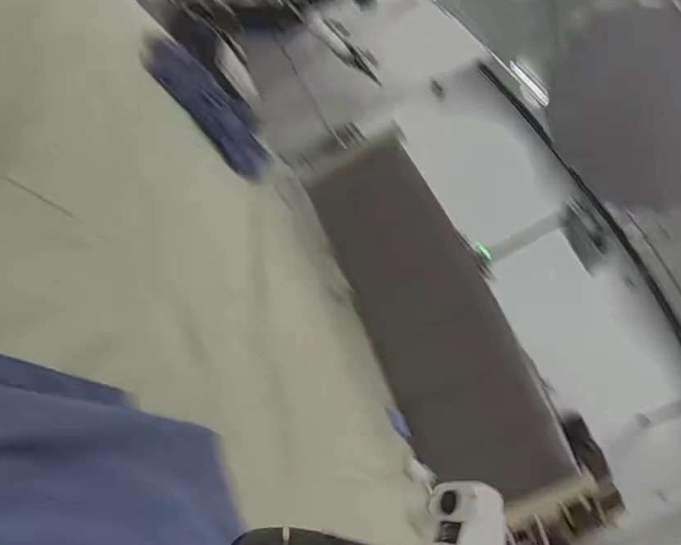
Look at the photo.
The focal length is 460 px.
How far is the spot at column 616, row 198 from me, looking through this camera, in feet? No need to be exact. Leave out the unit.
5
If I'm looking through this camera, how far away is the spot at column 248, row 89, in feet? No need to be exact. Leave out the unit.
9
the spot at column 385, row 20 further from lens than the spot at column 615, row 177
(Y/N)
Y
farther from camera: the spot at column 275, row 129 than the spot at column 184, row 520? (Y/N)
Y
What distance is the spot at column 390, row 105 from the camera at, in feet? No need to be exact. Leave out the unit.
10
